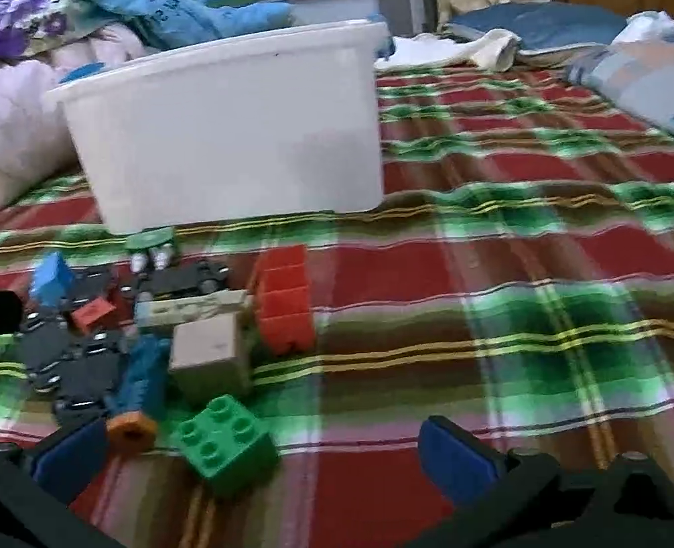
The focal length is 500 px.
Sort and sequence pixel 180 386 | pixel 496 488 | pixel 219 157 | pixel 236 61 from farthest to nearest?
pixel 219 157 > pixel 236 61 > pixel 180 386 > pixel 496 488

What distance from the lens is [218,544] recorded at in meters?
0.16

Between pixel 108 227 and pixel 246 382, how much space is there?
0.25 metres

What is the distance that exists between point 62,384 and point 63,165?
0.53m

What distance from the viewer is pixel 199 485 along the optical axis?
0.18 metres

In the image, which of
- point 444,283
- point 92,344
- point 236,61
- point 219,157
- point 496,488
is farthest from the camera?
point 219,157

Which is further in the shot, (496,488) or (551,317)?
(551,317)

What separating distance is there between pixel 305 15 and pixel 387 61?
1.35 meters

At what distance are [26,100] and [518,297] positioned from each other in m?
0.62

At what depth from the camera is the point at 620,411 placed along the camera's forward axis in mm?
184

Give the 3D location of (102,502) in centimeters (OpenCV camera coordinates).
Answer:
(-9.6, 9.6, 17.8)

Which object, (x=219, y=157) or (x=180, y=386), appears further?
(x=219, y=157)

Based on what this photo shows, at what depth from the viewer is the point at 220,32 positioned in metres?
0.80

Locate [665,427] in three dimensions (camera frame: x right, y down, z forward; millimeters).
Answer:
(143, 61, 173)

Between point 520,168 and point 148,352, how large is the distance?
1.170 feet

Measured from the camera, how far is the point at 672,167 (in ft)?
1.36

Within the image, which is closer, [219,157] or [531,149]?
[219,157]

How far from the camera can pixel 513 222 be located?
13.37 inches

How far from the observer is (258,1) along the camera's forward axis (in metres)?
2.02

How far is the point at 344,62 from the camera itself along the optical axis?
319 millimetres

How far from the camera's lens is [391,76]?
922 millimetres

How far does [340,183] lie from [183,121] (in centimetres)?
12.5

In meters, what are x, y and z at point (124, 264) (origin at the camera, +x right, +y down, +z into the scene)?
(-0.155, -0.008, 0.344)
